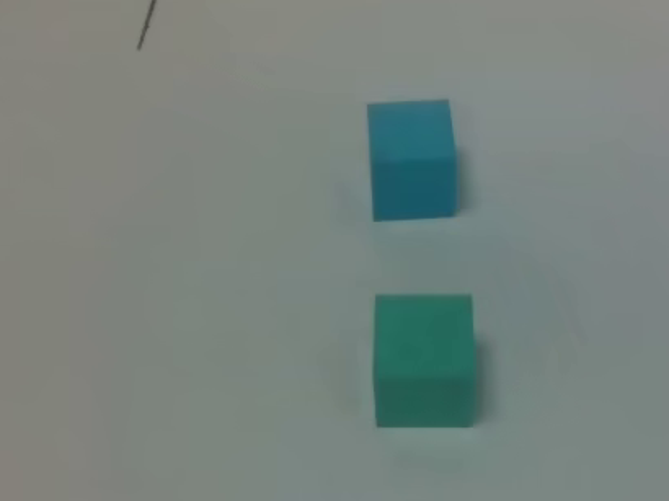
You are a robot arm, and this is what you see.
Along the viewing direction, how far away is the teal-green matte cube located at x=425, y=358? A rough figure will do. 15 inches.
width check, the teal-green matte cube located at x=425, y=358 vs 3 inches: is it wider Nope.
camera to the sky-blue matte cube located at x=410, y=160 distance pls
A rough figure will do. 18 inches.
